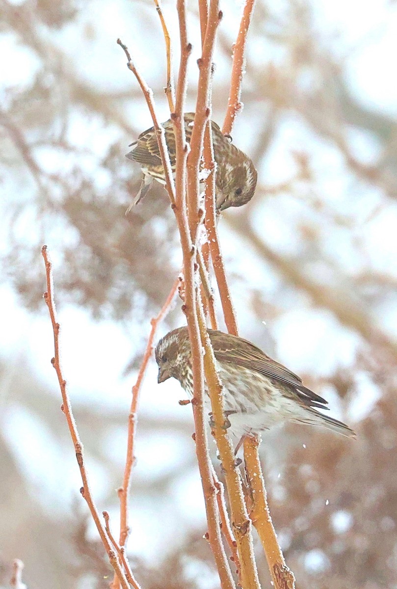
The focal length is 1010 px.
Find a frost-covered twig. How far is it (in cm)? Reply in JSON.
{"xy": [134, 418], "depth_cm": 62.5}
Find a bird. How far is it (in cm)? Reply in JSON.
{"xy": [247, 385], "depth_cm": 67.4}
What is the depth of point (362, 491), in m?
0.91
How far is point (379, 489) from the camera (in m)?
0.92
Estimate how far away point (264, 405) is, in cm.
67.1
